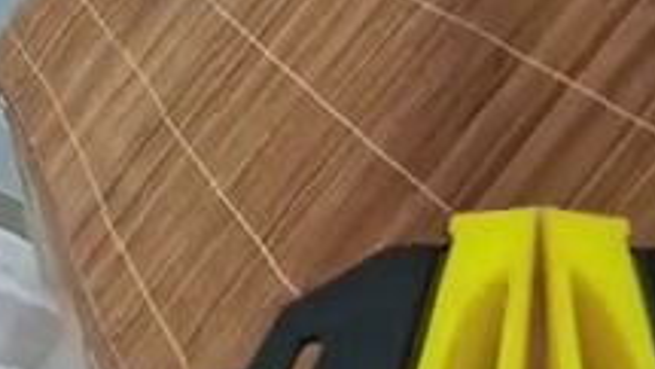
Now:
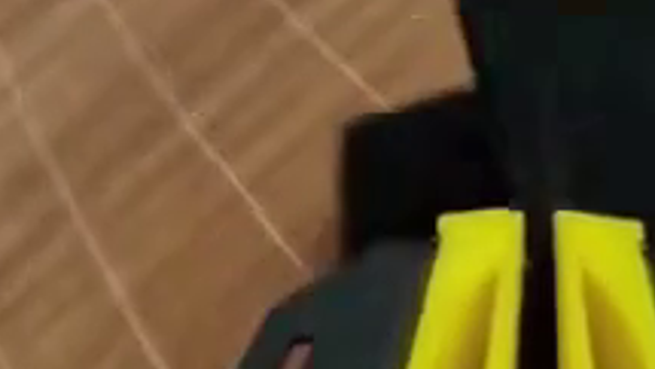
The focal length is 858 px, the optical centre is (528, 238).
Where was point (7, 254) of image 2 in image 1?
[152, 193]
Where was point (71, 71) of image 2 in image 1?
[188, 44]
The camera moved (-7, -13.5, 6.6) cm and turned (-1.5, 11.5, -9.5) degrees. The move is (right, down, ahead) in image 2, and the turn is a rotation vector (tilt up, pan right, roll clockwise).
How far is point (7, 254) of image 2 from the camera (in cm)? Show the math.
Match in image 1: (152, 193)
Lens distortion: too large to triangulate
Estimated depth ≈ 56.8 cm
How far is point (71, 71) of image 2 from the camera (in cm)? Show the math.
Match in image 1: (188, 44)
Lens distortion: too large to triangulate
Estimated depth ≈ 62.2 cm
